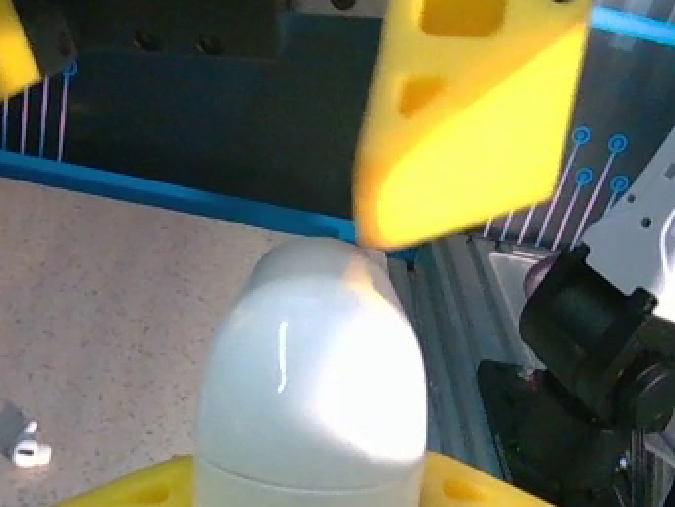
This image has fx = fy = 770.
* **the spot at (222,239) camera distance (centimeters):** 66.4
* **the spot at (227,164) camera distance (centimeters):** 73.9
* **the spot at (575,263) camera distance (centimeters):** 44.1
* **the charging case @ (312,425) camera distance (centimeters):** 6.2
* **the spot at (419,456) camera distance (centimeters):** 6.8
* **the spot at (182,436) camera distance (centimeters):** 46.0
